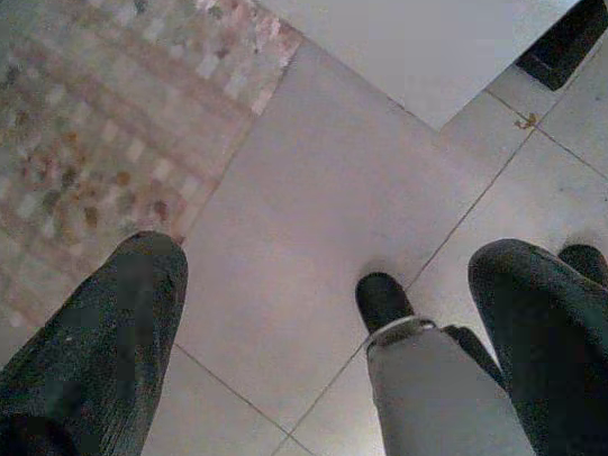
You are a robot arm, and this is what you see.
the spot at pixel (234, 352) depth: 27.4 in
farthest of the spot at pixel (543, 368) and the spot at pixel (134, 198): The spot at pixel (134, 198)
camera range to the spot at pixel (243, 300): 27.2 in
